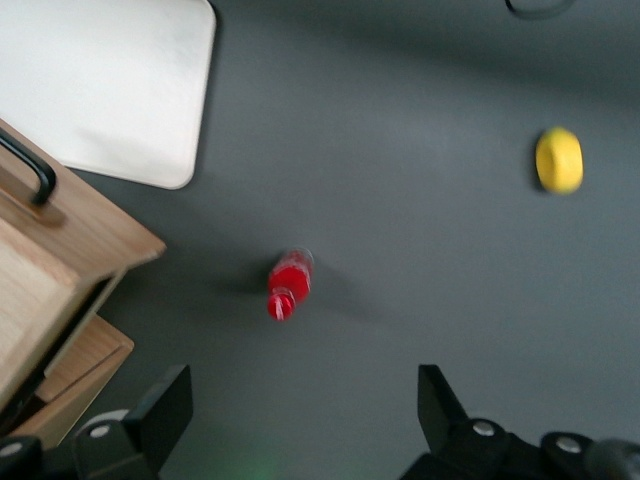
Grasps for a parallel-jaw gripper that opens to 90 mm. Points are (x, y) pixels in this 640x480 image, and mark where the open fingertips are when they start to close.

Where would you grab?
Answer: [[527, 162], [584, 160]]

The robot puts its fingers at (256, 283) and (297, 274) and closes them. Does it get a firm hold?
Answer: No

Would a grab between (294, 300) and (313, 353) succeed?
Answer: No

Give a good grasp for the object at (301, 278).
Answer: [[263, 285], [301, 314]]

